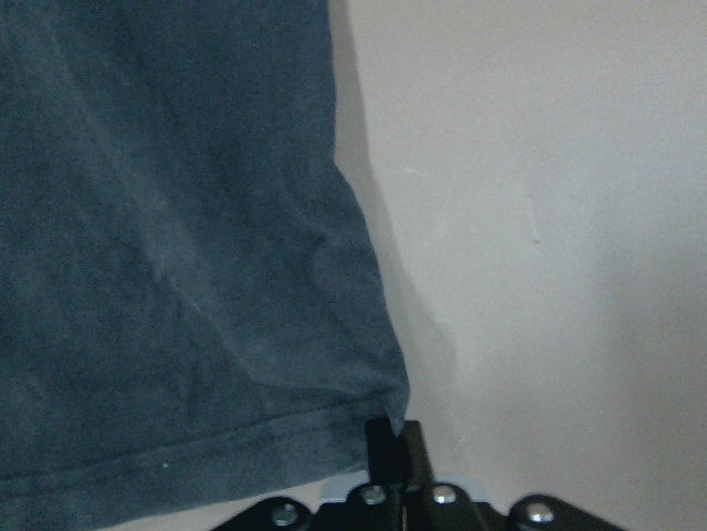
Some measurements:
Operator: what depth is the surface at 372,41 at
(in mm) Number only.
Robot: 199
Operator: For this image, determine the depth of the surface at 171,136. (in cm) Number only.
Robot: 18.4
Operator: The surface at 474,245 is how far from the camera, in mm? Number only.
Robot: 205
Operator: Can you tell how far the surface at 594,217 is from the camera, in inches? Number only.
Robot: 8.1
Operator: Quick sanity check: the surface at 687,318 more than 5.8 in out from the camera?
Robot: Yep
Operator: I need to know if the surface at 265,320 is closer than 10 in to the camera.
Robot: Yep
